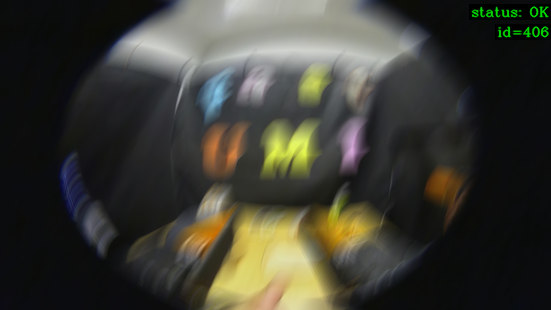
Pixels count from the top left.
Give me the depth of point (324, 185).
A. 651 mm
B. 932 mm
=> B.
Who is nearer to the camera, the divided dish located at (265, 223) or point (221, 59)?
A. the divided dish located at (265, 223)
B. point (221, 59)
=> A.
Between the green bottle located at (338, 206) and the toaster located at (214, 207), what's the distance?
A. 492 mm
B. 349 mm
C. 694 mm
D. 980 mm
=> C.
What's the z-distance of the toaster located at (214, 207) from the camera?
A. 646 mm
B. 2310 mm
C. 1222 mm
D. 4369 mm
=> A.
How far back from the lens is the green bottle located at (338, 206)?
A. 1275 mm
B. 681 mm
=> B.
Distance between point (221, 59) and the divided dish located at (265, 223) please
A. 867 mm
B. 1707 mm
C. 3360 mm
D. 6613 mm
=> B.
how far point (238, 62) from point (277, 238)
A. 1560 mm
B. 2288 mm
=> A.
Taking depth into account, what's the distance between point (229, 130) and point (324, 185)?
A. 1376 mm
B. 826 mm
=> B.
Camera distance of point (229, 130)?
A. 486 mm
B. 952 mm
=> B.
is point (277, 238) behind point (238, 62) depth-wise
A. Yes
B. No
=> B.
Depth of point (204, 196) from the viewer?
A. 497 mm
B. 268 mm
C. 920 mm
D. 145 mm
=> C.
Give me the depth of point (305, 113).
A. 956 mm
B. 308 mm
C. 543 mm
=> A.
